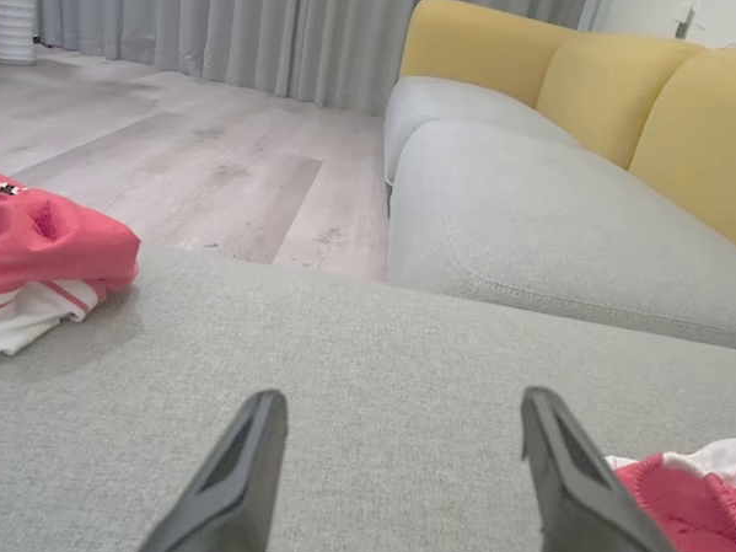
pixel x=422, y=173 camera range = 1190 mm
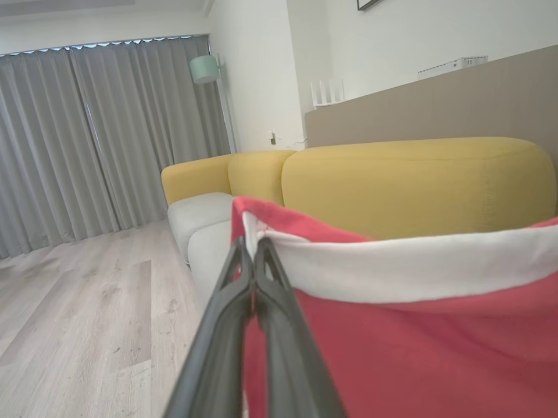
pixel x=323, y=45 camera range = 1873 mm
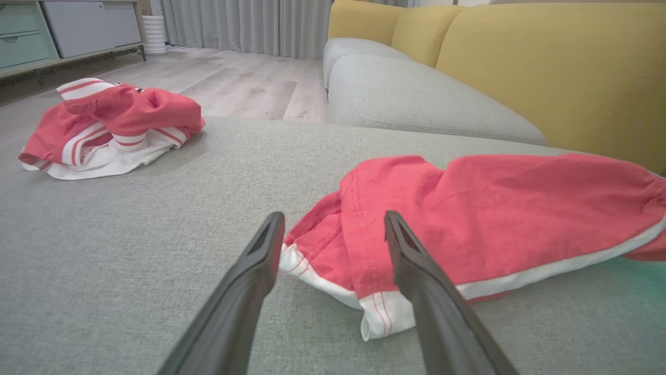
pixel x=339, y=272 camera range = 164 mm
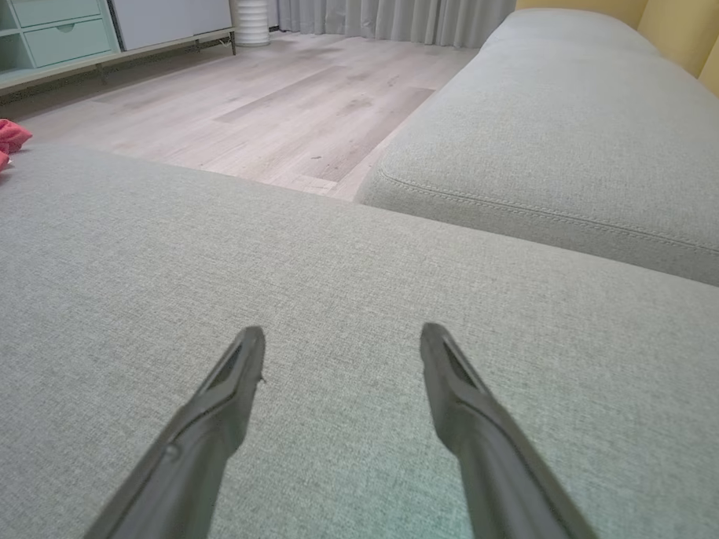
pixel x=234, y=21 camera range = 2687 mm
